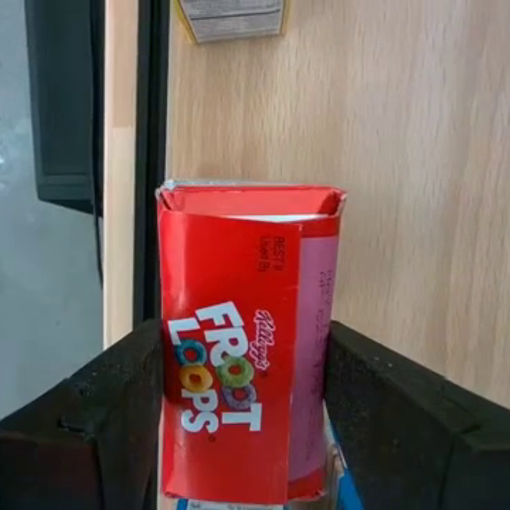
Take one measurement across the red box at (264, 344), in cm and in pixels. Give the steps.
Real span ≈ 3.4 cm
Opposite edges: (163, 341), (323, 346)
Span in the image = √((323 - 163)² + (346 - 341)²) = 160 px
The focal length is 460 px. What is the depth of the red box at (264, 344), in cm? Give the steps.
Depth = focal length × real span / span in the image = 460 × 3.4 / 160 = 9.8 cm
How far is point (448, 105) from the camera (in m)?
0.197
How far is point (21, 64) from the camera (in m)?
1.052
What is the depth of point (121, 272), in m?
0.251
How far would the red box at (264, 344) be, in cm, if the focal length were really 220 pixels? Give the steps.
Depth = focal length × real span / span in the image = 220 × 3.4 / 160 = 4.7 cm
